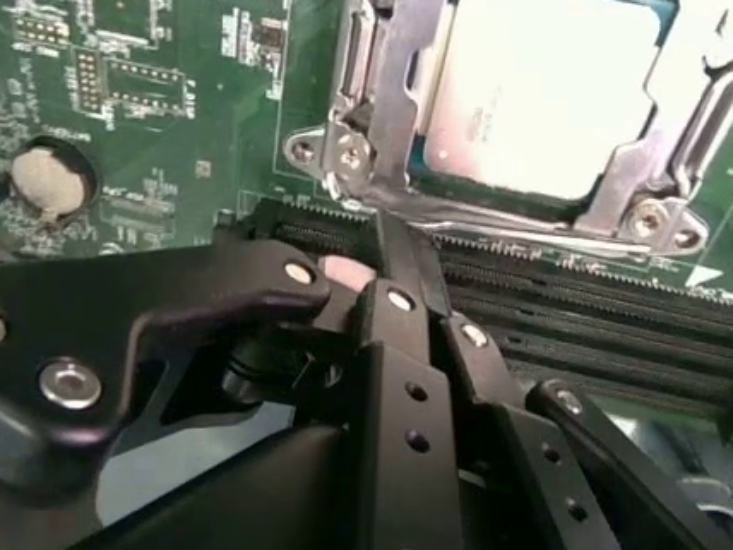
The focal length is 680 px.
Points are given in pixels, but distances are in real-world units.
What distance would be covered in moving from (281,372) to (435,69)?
74 mm

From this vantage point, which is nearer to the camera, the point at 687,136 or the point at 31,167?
the point at 687,136

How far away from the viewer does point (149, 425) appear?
0.095m

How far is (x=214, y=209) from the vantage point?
0.183 metres

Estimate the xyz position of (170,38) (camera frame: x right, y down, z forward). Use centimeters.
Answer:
(-4.5, -5.5, 15.6)

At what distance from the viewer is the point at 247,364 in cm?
10.6

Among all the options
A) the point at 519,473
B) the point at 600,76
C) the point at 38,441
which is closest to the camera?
the point at 38,441

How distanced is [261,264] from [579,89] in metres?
0.078

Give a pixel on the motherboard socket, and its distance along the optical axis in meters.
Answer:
(384,69), 0.146 meters

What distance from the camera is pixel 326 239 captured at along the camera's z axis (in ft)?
0.574

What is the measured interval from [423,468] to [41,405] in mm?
41

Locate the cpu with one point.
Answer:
(538, 86)

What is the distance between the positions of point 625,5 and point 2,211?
0.565ft

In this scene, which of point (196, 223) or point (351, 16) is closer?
point (351, 16)

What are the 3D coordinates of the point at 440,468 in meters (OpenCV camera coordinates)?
(0.009, 0.023, 0.079)

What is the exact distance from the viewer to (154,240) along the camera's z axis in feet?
0.632

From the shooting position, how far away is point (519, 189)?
15.7cm

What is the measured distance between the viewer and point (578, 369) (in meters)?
0.193

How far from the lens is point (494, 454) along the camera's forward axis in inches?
3.81

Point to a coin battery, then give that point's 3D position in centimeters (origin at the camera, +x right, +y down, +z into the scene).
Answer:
[53, 182], at (-8.3, -2.5, 17.8)
